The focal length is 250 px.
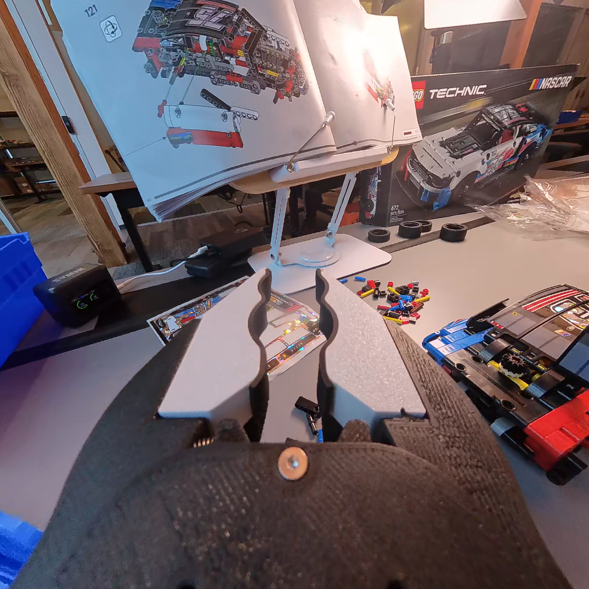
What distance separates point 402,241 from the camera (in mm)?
489

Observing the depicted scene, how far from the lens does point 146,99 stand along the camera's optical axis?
22.9 centimetres

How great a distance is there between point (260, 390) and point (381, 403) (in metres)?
0.033

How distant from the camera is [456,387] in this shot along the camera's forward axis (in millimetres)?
70

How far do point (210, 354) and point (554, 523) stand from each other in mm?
215

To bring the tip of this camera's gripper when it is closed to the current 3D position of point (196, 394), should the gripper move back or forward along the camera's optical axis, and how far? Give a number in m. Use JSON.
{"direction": "back", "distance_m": 0.085}

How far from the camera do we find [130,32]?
0.716ft

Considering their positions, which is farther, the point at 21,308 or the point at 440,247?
the point at 440,247

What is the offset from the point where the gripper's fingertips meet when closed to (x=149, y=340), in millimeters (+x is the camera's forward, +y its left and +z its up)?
(147, 176, -70)

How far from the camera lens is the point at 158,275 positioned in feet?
1.462

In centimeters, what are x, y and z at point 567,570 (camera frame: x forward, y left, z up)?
(12.5, -13.9, -14.0)

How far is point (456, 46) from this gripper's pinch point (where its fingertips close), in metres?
0.620

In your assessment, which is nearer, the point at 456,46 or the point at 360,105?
the point at 360,105

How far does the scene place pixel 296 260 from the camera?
1.435 feet

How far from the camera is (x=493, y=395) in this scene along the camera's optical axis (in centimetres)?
15.6

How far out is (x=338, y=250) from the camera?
1.490 ft

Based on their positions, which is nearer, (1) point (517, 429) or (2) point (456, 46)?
(1) point (517, 429)

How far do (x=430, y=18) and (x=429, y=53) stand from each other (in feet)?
0.155

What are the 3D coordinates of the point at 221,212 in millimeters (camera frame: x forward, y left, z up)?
(3507, 1043, 1160)

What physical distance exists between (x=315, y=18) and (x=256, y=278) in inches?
14.59

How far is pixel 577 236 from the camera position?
43.9 centimetres

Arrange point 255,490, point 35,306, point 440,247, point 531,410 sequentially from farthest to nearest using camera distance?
point 440,247 > point 35,306 > point 531,410 > point 255,490

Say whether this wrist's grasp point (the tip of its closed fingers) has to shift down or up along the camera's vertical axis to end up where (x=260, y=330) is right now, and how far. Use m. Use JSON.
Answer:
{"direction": "down", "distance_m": 0.030}

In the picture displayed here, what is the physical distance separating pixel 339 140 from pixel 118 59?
0.776 feet

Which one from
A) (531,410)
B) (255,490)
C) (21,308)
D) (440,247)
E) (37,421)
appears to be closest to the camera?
(255,490)

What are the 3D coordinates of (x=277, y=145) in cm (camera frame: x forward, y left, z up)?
(26.4, 1.8, 15.9)

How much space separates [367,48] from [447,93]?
0.637 ft
